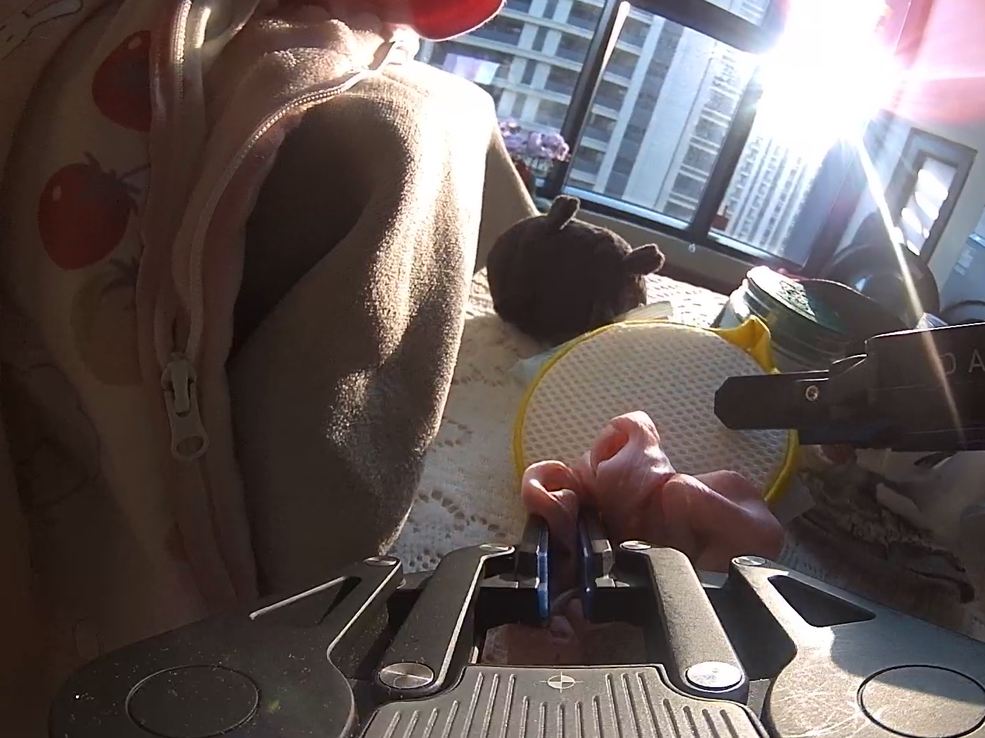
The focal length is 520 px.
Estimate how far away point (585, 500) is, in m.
0.125
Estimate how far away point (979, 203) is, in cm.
139.9
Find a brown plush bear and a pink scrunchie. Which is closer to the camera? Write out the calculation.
Brown plush bear: at (565, 280), depth ≈ 25.4 cm
Pink scrunchie: at (648, 482), depth ≈ 12.1 cm
Compare the depths: 12.1 < 25.4
Closer to the camera: pink scrunchie
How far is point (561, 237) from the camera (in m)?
0.252
